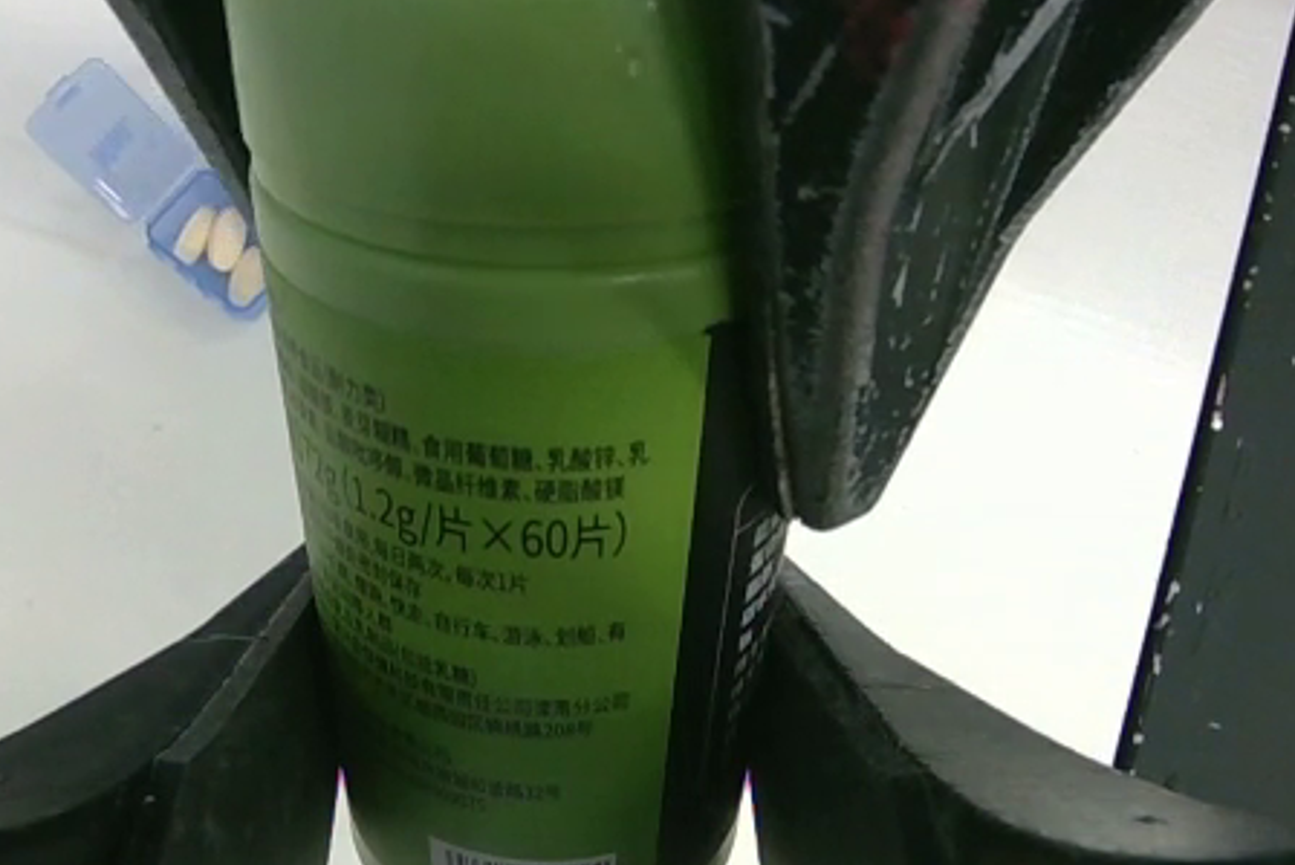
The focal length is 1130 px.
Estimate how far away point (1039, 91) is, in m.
0.078
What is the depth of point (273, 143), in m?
0.080
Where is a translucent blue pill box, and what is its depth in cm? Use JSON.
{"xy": [105, 137], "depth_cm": 30.5}
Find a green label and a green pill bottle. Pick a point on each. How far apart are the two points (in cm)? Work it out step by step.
Green label: at (498, 499), depth ≈ 8.5 cm
Green pill bottle: at (484, 65), depth ≈ 6.7 cm
Offset in the image plane ≈ 2.7 cm
Depth offset = 8.5 - 6.7 = 1.8 cm
Straight-line distance = sqrt(offset in the image plane^2 + depth offset^2) = sqrt(2.7^2 + 1.8^2) = 3.2 cm
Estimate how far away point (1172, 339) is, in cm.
34.9
